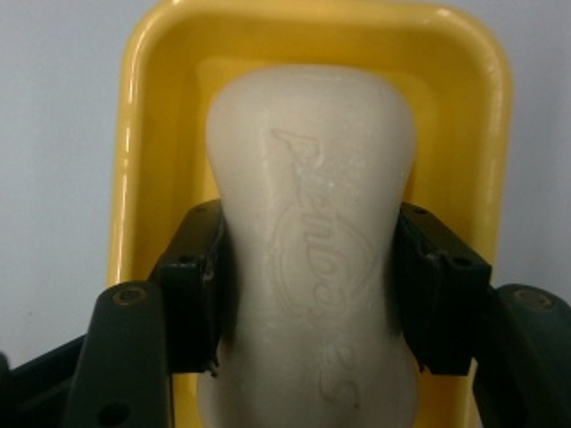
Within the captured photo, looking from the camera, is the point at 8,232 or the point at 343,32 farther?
the point at 8,232

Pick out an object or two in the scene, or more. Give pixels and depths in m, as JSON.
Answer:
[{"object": "white soap bar", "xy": [309, 241], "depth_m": 0.069}, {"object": "yellow-rimmed soap dish", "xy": [131, 143], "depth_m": 0.094}]

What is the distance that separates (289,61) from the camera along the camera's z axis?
10.6cm

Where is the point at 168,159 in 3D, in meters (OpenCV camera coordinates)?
(-0.033, -0.015, 0.107)

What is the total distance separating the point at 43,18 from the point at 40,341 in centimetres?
10.9

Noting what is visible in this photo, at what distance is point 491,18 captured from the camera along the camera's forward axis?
0.128 m

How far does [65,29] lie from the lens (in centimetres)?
12.4

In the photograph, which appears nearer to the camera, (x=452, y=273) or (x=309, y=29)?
(x=452, y=273)

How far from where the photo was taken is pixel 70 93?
0.125 metres

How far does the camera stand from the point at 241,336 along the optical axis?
0.234 ft

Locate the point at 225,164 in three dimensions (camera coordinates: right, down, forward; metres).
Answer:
(-0.012, -0.010, 0.076)

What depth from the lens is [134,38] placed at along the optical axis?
0.093 meters

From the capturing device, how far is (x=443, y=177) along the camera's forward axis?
10.5 cm

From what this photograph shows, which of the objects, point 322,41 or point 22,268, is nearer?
point 322,41

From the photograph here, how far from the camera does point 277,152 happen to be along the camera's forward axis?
0.071 meters

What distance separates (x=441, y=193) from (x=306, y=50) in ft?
0.171

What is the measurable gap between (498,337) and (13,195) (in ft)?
0.470

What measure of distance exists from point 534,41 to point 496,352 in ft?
0.364
